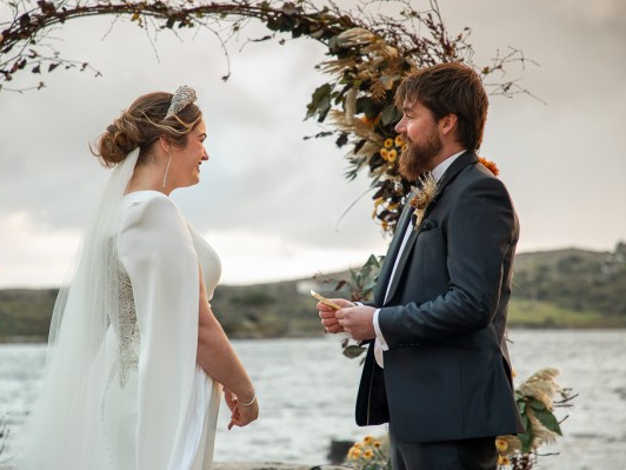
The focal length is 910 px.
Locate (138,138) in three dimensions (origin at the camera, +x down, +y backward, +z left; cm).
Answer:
(-38, -361, 70)

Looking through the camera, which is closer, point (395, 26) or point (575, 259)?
point (395, 26)

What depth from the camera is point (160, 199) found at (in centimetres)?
341

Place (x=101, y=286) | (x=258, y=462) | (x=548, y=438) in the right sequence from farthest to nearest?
1. (x=258, y=462)
2. (x=548, y=438)
3. (x=101, y=286)

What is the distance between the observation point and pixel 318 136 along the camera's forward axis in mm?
5352

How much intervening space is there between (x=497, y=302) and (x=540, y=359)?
134 ft

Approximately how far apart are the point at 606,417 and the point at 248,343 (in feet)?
187

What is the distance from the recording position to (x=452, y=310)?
2.92 metres

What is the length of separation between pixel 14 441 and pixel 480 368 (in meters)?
2.12

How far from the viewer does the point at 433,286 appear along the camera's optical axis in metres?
3.09

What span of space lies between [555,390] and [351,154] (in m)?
1.78

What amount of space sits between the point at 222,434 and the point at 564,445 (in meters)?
7.95

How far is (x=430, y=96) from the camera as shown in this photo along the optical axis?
3.20 m

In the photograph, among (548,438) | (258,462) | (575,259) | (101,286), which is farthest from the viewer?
(575,259)

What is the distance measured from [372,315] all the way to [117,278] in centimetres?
105

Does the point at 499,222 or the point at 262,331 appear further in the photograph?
the point at 262,331

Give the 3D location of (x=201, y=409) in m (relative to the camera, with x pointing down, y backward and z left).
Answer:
(0.67, -3.46, 0.43)

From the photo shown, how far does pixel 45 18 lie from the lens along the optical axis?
16.7ft

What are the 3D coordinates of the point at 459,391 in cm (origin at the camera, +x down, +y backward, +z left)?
(52, -301, -48)

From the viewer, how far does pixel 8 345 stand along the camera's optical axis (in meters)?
69.8

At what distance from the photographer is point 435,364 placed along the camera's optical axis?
3.07 m

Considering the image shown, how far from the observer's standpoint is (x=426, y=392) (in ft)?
10.0

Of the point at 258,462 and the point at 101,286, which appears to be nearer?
the point at 101,286
